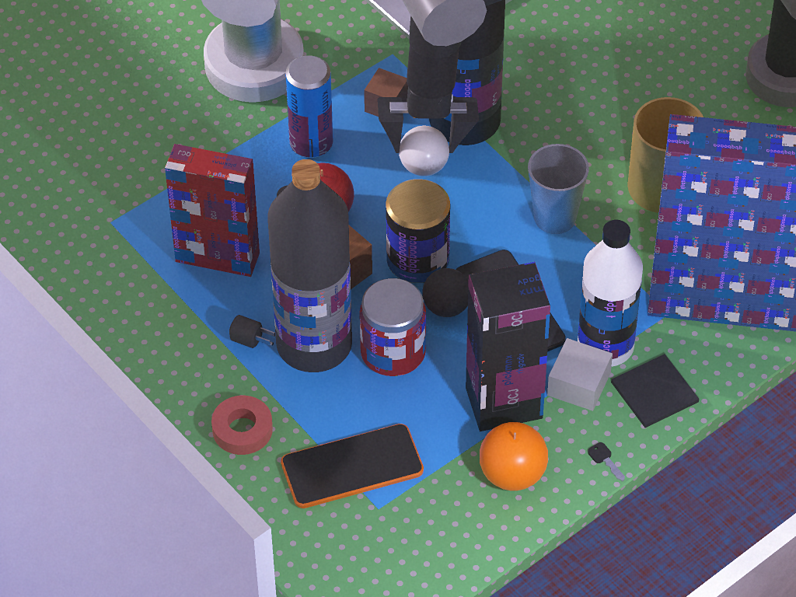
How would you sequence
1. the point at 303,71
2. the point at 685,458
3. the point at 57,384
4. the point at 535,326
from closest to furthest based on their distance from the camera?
the point at 57,384
the point at 535,326
the point at 303,71
the point at 685,458

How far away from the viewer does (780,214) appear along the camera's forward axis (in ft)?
9.968

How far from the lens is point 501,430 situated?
3.045 meters

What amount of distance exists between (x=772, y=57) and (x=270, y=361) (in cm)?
73.4

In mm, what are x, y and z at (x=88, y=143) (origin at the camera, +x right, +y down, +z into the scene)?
(-378, -189, 3379)

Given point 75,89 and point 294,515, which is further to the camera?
point 75,89

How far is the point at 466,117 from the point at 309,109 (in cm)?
20.4

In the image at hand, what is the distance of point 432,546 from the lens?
9.951ft

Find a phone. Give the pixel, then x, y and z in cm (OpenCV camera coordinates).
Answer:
[351, 466], at (-5.1, 18.6, 308.6)

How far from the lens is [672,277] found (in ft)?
10.349

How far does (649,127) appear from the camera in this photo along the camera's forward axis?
3.301 metres

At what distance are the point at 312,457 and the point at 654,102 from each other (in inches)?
23.44

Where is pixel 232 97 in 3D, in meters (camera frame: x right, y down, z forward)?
(-0.203, -0.247, 3.414)

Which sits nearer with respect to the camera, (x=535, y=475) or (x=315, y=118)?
(x=535, y=475)

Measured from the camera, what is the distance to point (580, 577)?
12.534ft

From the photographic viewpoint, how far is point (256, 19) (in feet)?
10.838

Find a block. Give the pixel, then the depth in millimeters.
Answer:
[579,374], 3122 millimeters

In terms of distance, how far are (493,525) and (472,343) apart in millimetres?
202

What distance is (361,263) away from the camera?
10.574 feet
